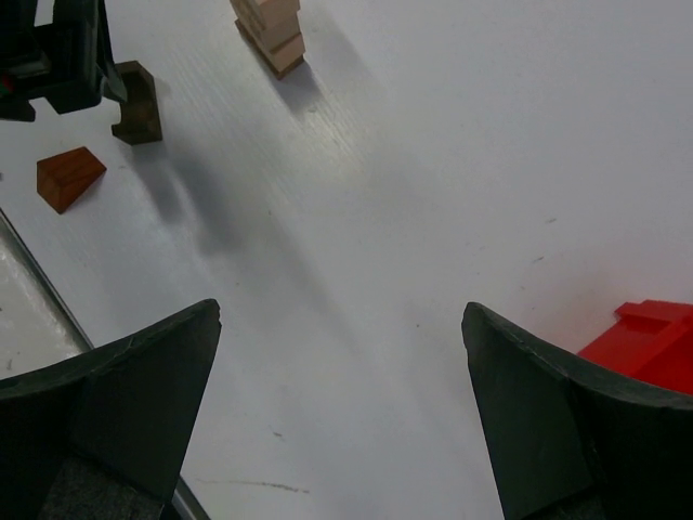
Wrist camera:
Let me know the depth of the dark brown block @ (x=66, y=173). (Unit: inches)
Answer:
13.9 in
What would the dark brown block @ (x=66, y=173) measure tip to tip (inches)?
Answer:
2.2 in
